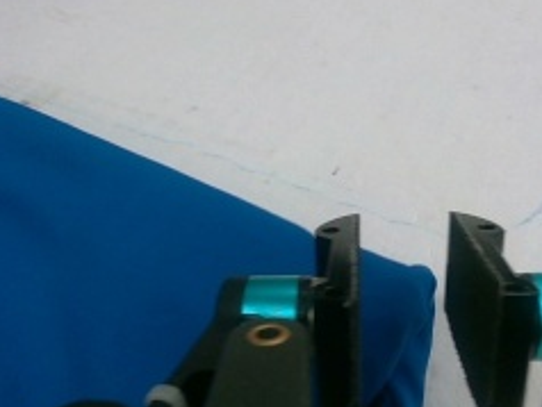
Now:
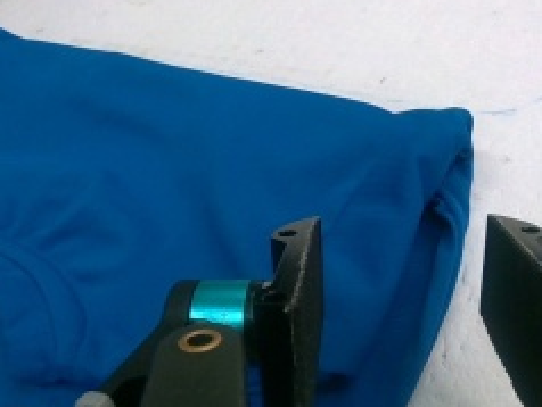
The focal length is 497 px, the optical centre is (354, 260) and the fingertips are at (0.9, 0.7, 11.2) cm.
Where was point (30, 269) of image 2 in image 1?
out of view
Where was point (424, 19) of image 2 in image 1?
[393, 86]
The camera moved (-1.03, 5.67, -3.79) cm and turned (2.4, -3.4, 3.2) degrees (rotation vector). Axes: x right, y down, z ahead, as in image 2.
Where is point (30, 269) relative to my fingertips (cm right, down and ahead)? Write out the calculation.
Match in image 1: out of view, so can't triangulate
Depth ≈ 16.1 cm
Right of the camera = (x - centre x) * depth / focal length = (30 - 354) * 16.1 / 497 = -10.5 cm
Down from the camera = (y - centre y) * depth / focal length = (269 - 260) * 16.1 / 497 = 0.3 cm
From the fingertips = (right, down, depth) - fingertips = (-10.5, 0.3, 16.1) - (0.9, 0.7, 11.2) = (-11.4, -0.4, 4.9) cm
Between the fingers? no
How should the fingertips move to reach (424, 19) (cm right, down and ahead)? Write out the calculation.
Match in image 1: (393, 86)
Lens distortion: small
Corrected for the turn = (393, 86) rotated by (-2.4, 3.4, -3.2) degrees = (413, 105)
Disparity in y = 105 - 19 = 86 px
Pixels from centre = 105 - 260 = -155 px
Depth = (focal length * move down - pixels from centre * move ahead) / disparity = (497 * 5.67 - (-155) * (-3.79)) / 86 = (2817.99 - 587.45) / 86 = 2230.54 / 86 = 25.9 cm
Right of the camera ≈ 3.7 cm
Down from the camera ≈ -12.7 cm
From the fingertips = (right, down, depth) - fingertips = (3.7, -12.7, 25.9) - (0.9, 0.7, 11.2) = (2.8, -13.4, 14.7) cm
Between the fingers? no
